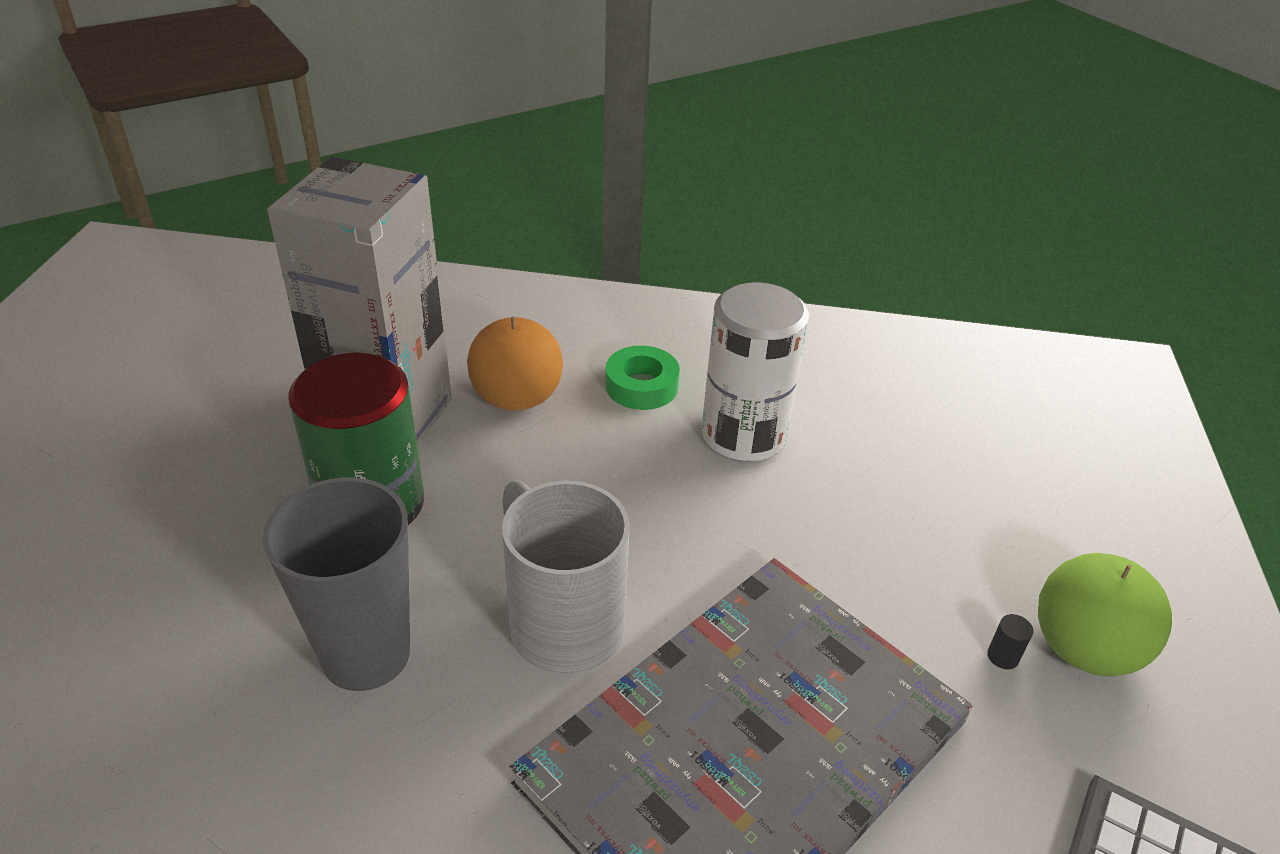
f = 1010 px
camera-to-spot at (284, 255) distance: 65.3 cm
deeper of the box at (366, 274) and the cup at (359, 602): The box
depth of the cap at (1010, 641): 61.2 cm
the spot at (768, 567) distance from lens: 65.9 cm
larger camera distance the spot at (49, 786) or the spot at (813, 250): The spot at (813, 250)
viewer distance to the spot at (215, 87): 207.9 cm
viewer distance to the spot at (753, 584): 64.8 cm
